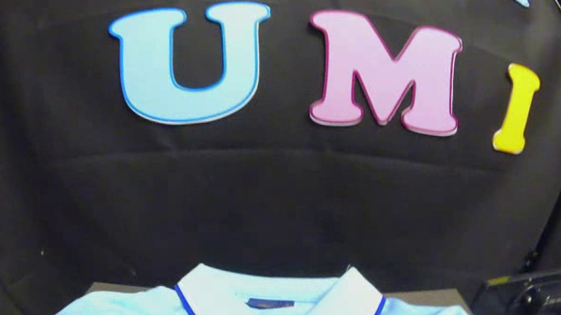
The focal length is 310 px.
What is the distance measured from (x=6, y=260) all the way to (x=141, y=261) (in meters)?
0.452

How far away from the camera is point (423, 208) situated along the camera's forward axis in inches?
29.41

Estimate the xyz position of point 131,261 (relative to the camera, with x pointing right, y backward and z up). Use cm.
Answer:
(-39.8, -70.3, -29.5)

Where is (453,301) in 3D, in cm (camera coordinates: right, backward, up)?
(17.3, -23.2, -14.5)

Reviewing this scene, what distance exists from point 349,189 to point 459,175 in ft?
1.050

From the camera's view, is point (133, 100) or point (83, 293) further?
point (83, 293)

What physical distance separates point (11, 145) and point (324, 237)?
2.882 ft

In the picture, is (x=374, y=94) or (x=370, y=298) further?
(x=374, y=94)

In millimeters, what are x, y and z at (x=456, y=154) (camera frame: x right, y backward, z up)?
(457, -720, 40)

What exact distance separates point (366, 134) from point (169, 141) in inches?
17.18

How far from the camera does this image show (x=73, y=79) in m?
0.575

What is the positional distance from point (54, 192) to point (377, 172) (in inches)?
31.88

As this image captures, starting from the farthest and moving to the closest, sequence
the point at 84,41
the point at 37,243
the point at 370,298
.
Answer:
the point at 37,243
the point at 84,41
the point at 370,298

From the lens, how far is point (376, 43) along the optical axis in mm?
643

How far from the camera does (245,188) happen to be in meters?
0.693

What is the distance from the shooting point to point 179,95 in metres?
0.623

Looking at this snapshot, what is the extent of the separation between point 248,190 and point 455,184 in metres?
0.548

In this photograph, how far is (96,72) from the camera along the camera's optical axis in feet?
1.912

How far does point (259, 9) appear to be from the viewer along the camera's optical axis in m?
0.600

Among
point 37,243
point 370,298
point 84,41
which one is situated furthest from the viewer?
point 37,243

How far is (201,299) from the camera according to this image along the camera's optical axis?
0.709 feet

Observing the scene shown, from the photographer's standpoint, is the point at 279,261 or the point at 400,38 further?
the point at 279,261

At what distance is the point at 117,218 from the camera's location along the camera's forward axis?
67.2cm
